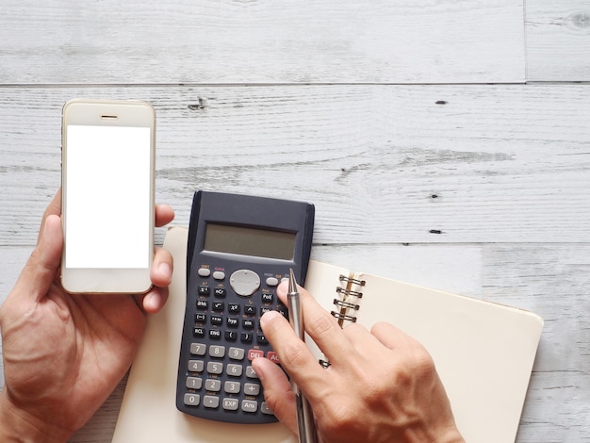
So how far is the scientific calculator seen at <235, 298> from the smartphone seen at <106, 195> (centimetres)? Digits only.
11.1
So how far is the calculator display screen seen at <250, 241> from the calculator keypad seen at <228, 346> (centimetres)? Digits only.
7.3
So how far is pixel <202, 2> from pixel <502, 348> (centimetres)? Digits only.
32.5
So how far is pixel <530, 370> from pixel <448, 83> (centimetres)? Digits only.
21.3
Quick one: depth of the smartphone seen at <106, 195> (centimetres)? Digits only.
62.2
